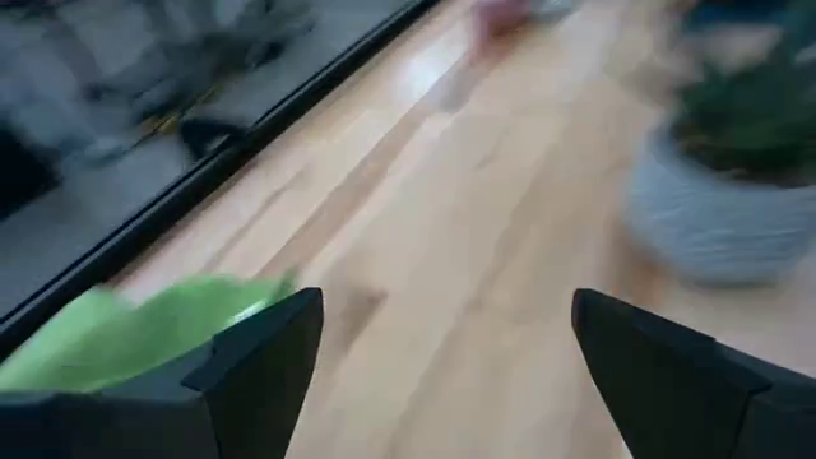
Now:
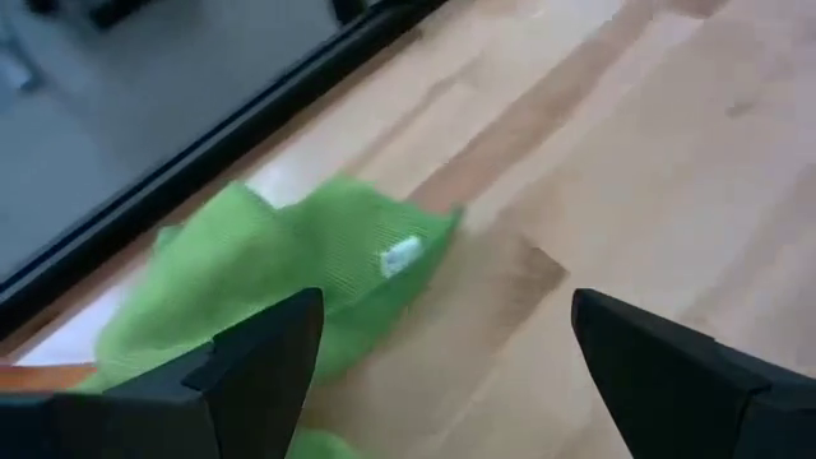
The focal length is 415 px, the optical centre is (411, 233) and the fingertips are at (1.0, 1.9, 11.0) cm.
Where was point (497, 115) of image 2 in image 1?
[320, 203]
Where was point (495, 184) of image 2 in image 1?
[322, 250]
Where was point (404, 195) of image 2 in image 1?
[253, 274]
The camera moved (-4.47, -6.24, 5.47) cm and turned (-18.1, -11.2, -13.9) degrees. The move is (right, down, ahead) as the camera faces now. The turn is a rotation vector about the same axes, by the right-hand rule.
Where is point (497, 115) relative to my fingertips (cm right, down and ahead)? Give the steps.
Match in image 1: (320, 203)
Lens distortion: small
With the camera's turn undone = (320, 203) rotated by (18.1, 11.2, 13.9) degrees = (425, 54)
Shift in x = 425 − 497 = -72 px
Pixels from centre = 425 − 411 = 14 px
Depth = (focal length × move right − pixels from centre × move ahead) ÷ shift = (415 × (-4.47) − 14 × 5.47) ÷ (-72) = (-1855.05 − 76.58) ÷ (-72) = -1931.63 ÷ (-72) = 26.8 cm
Right of the camera = (x − centre x) × depth ÷ focal length = (497 − 411) × 26.8 ÷ 415 = 5.6 cm
Down from the camera = (y − centre y) × depth ÷ focal length = (115 − 233) × 26.8 ÷ 415 = -7.6 cm
From the fingertips = (right, down, depth) − fingertips = (5.6, -7.6, 26.8) − (1.0, 1.9, 11.0) = (4.6, -9.5, 15.8) cm
If I closed now, would that point be between the fingertips? no
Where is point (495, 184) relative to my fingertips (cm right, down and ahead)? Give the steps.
Match in image 1: (322, 250)
Lens distortion: small
With the camera's turn undone = (322, 250) rotated by (18.1, 11.2, 13.9) degrees = (417, 105)
Shift in y = 105 − 184 = -79 px
Pixels from centre = 105 − 233 = -128 px
Depth = (focal length × move down − pixels from centre × move ahead) ÷ shift = (415 × (-6.24) − (-128) × 5.47) ÷ (-79) = (-2589.6 − (-700.16)) ÷ (-79) = -1889.44 ÷ (-79) = 23.9 cm
Right of the camera = (x − centre x) × depth ÷ focal length = (495 − 411) × 23.9 ÷ 415 = 4.8 cm
Down from the camera = (y − centre y) × depth ÷ focal length = (184 − 233) × 23.9 ÷ 415 = -2.8 cm
From the fingertips = (right, down, depth) − fingertips = (4.8, -2.8, 23.9) − (1.0, 1.9, 11.0) = (3.8, -4.7, 12.9) cm
If I closed now, would that point be between the fingertips? no
